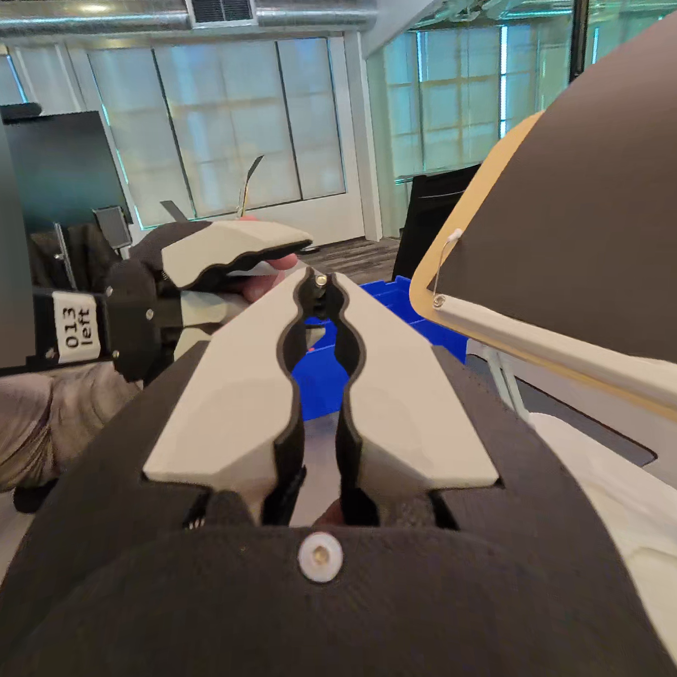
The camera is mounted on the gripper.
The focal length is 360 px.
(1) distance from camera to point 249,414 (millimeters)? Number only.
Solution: 76
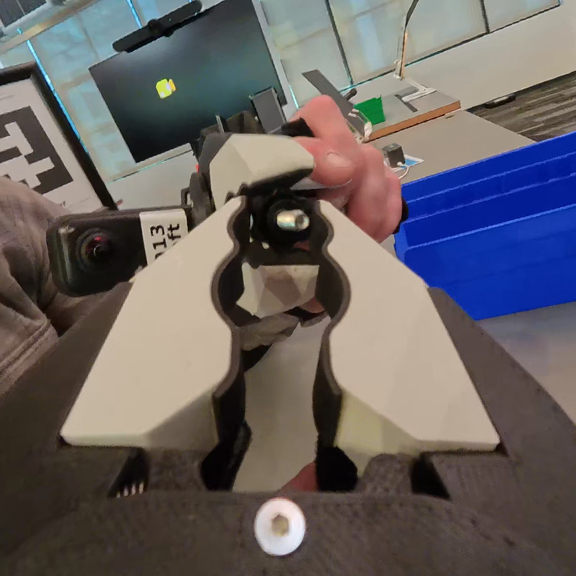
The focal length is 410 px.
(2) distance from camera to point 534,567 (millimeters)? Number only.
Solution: 51
